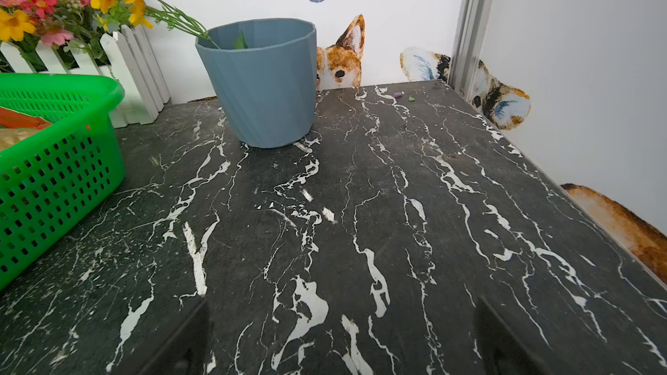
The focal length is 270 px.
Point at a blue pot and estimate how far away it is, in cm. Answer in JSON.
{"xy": [260, 88], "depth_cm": 28.8}
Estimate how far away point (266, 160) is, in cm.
33.0
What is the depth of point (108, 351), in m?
0.18
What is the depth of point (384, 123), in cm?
38.9
